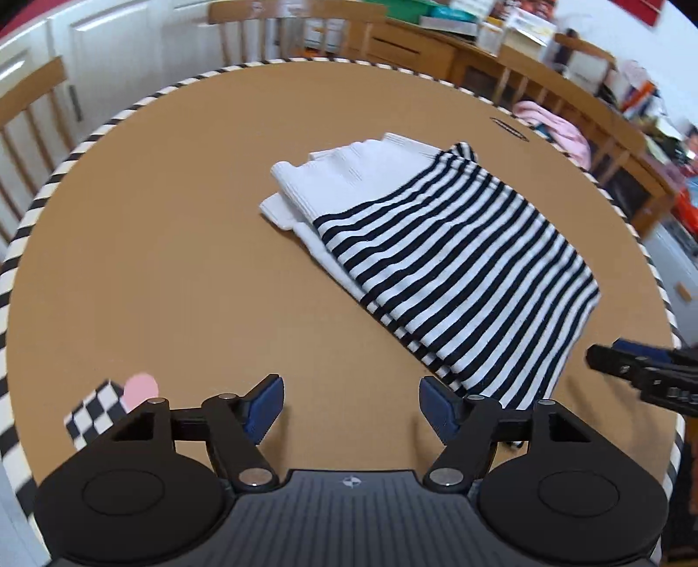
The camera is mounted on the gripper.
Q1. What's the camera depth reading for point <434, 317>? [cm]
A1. roughly 23.7 cm

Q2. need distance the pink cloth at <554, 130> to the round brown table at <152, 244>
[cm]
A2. roughly 84.7 cm

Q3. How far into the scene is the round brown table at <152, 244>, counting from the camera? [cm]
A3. roughly 24.5 cm

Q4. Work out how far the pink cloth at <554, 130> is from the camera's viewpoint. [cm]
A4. roughly 61.5 cm

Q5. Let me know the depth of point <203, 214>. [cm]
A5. roughly 27.2 cm

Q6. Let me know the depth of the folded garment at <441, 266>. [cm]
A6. roughly 26.6 cm

